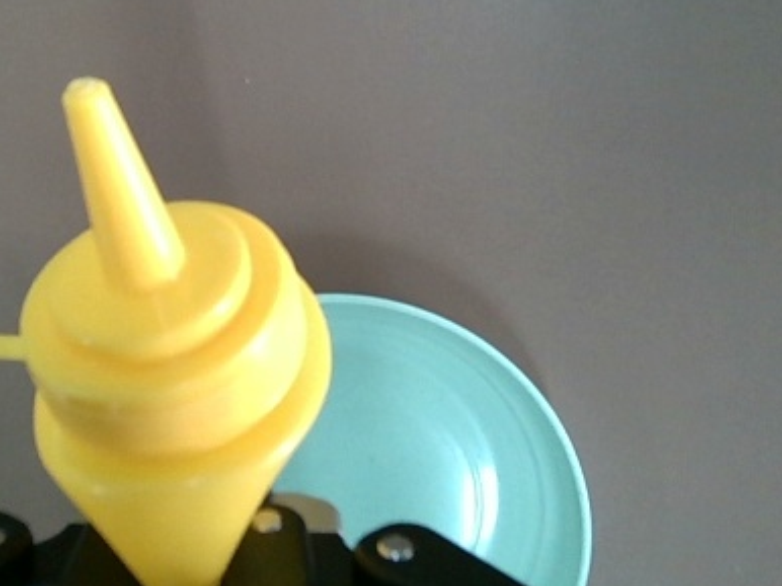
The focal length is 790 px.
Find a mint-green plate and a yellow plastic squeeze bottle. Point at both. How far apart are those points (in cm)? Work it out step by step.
Mint-green plate: pixel (432, 436), depth ≈ 33.4 cm
Yellow plastic squeeze bottle: pixel (173, 327), depth ≈ 9.8 cm
Difference in the image plane ≈ 12.1 cm
Depth difference = 33.4 - 9.8 = 23.6 cm
Straight-line distance = sqrt(difference in the image plane^2 + depth difference^2) = sqrt(12.1^2 + 23.6^2) = 26.5 cm
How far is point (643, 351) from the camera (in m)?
0.323
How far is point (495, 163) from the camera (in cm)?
32.2
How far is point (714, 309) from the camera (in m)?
0.317
